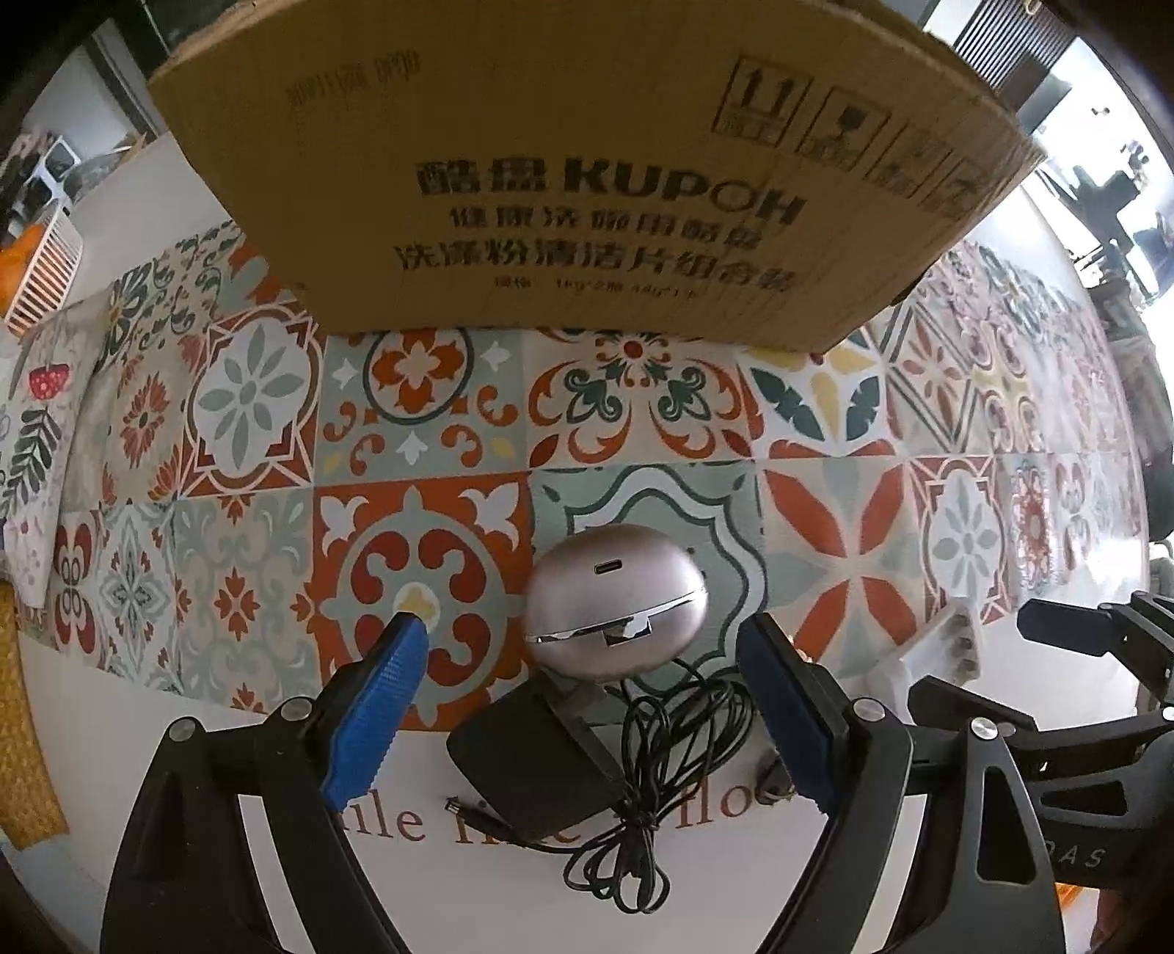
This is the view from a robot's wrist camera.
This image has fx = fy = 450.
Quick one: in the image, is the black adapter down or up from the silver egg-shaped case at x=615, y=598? Down.
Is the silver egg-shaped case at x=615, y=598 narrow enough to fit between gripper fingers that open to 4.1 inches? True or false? True.
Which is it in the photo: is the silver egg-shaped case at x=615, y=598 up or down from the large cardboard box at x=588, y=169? Down.
